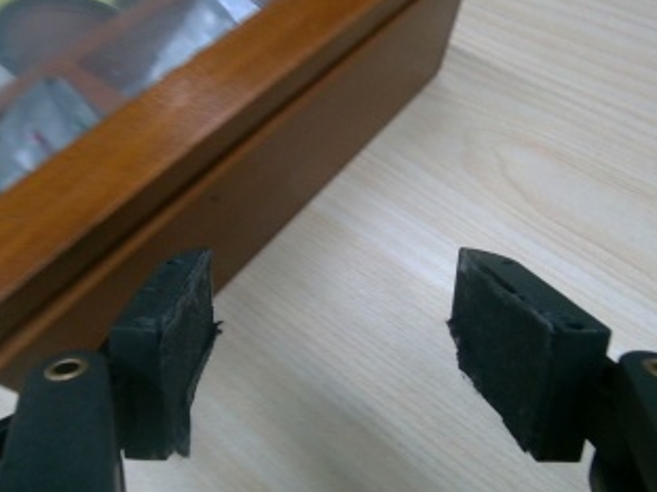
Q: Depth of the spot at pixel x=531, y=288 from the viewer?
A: 3.2 inches
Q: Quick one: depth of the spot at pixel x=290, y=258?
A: 6.3 inches
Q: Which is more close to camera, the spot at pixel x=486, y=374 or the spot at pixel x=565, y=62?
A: the spot at pixel x=486, y=374
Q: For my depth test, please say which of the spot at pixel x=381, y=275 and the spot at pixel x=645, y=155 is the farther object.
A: the spot at pixel x=645, y=155
